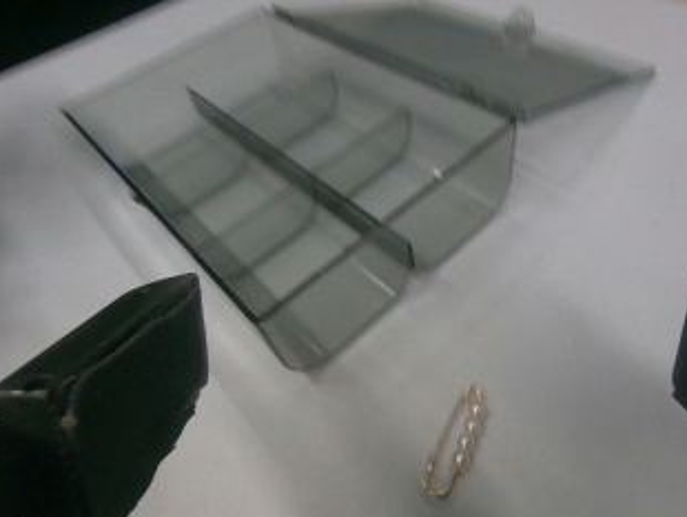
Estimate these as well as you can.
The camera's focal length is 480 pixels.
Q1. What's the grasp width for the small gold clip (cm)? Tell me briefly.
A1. Best guess: 1.1cm.

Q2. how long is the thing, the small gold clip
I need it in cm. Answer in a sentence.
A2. I make the small gold clip about 3.6cm.

